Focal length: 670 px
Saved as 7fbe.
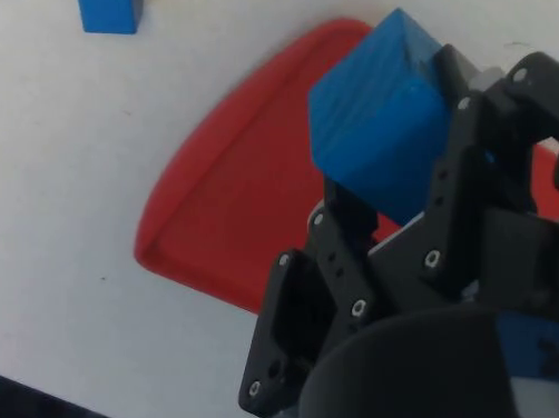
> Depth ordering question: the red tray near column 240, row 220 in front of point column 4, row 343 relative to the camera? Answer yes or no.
yes
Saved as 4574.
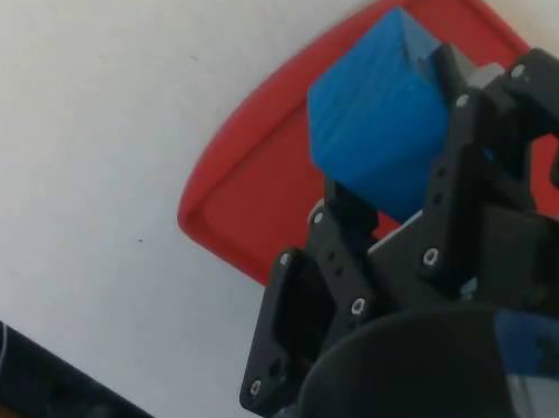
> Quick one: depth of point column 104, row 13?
roughly 0.402 metres
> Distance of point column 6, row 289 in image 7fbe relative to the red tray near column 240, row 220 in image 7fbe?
roughly 0.204 metres
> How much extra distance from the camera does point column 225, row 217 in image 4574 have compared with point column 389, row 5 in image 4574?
roughly 0.136 metres
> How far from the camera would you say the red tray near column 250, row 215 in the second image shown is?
roughly 0.489 metres
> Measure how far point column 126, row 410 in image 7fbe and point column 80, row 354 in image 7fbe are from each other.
roughly 0.104 metres
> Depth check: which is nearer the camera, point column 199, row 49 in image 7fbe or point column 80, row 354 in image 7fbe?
point column 199, row 49 in image 7fbe
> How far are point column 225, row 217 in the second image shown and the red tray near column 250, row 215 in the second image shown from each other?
roughly 0.019 metres
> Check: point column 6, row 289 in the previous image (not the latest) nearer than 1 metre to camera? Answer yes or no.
yes
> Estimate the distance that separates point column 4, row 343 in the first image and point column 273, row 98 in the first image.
roughly 0.353 metres
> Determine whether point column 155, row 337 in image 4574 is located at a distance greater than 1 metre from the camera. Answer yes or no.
no
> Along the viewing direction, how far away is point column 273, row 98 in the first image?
roughly 0.433 metres
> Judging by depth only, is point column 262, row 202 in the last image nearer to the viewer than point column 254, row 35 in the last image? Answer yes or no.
no
